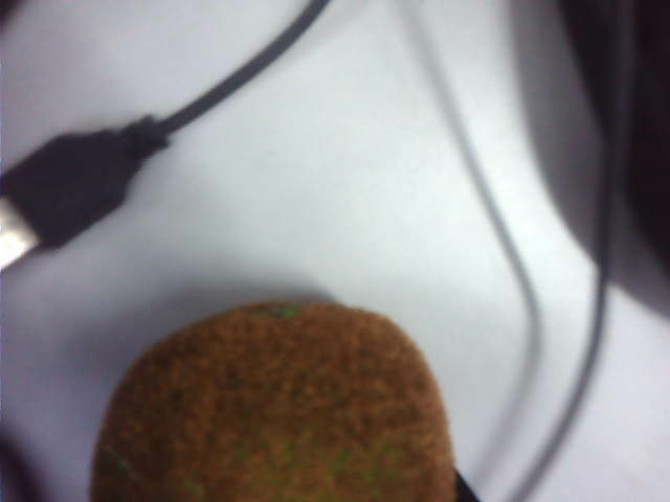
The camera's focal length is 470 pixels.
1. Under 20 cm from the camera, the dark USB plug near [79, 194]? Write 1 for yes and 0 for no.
1
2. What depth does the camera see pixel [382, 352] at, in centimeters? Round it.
Around 8 cm.
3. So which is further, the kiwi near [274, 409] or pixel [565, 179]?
Looks like pixel [565, 179].
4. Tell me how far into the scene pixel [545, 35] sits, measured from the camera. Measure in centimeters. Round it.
The depth is 10 cm.
